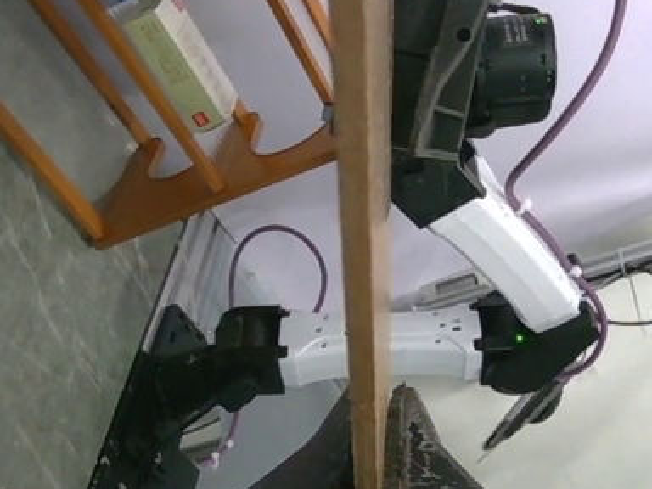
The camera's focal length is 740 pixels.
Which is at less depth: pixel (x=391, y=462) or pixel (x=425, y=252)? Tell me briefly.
Of pixel (x=391, y=462) and pixel (x=425, y=252), the shallower in depth is pixel (x=391, y=462).

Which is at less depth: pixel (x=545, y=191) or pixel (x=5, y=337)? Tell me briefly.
Of pixel (x=545, y=191) and pixel (x=5, y=337), the shallower in depth is pixel (x=5, y=337).

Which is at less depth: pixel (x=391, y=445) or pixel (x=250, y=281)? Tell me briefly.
Of pixel (x=391, y=445) and pixel (x=250, y=281), the shallower in depth is pixel (x=391, y=445).

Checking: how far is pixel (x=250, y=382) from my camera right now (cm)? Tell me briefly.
Pixel (x=250, y=382) appears at a camera distance of 70.4 cm.

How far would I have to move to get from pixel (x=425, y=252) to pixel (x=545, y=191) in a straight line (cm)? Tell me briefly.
Straight-line distance, pixel (x=425, y=252) to pixel (x=545, y=191): 18.0 cm.

